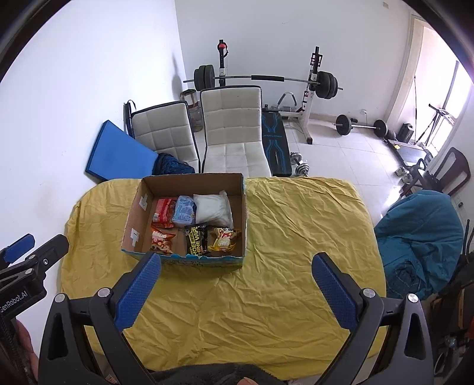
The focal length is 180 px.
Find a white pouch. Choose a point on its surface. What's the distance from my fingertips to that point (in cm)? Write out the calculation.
Where the fingertips would meet: at (237, 251), depth ≈ 12.9 cm
White pouch: at (213, 209), depth ≈ 54.4 cm
Ahead = object depth − fingertip depth = 54.4 − 12.9 = 41.5 cm
Right of the fingertips ≈ -6.8 cm
Down from the fingertips ≈ -1.2 cm
Distance = √(ahead² + right² + down²) = √(41.5² + (-6.8)² + (-1.2)²) = 42.1 cm
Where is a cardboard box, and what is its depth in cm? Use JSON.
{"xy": [152, 189], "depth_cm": 58.0}
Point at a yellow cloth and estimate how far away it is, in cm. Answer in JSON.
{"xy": [264, 313], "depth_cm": 43.2}
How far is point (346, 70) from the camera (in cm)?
146.7
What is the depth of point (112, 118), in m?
0.74
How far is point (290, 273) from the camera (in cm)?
49.6
